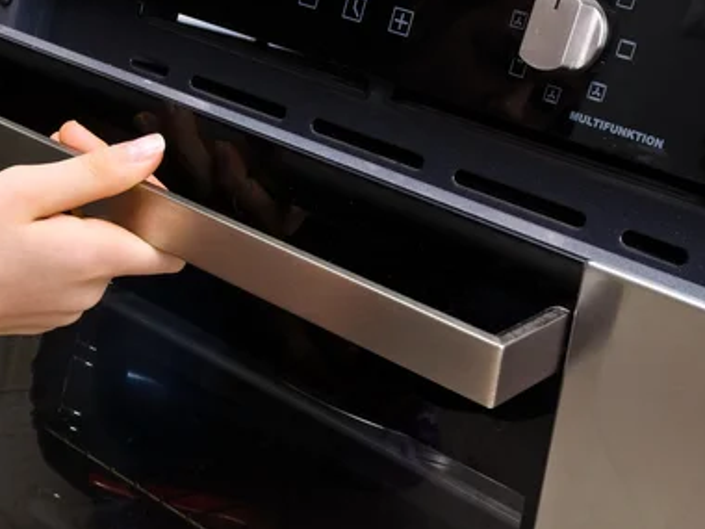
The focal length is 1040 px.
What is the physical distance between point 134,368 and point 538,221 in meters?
0.24

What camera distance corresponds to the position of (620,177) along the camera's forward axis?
45 cm

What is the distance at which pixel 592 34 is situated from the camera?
419mm

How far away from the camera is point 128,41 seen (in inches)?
23.6

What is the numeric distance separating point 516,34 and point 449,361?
0.55 feet

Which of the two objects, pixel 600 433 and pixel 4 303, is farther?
pixel 4 303

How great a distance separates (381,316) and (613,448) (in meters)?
0.09

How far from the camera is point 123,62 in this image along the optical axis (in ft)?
1.98

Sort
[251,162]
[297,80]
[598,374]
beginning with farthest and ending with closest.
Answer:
1. [297,80]
2. [251,162]
3. [598,374]

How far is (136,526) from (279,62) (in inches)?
10.9

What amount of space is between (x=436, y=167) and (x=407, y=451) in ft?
0.44

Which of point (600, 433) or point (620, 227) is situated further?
point (620, 227)

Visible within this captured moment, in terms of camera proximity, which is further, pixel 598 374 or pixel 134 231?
pixel 134 231

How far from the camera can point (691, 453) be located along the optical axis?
1.16 ft

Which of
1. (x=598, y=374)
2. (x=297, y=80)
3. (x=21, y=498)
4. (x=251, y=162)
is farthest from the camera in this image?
(x=21, y=498)

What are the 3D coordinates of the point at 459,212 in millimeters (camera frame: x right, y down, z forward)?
(39, -19, 379)

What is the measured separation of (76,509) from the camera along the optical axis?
62cm

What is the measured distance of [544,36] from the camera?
42cm

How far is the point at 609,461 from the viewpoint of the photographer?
369mm

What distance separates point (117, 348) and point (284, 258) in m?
0.20

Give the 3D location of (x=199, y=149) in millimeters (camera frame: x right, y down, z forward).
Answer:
(-65, -49, 442)

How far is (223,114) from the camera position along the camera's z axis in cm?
44

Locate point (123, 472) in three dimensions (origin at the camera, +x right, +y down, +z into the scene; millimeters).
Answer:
(-130, 118, 593)
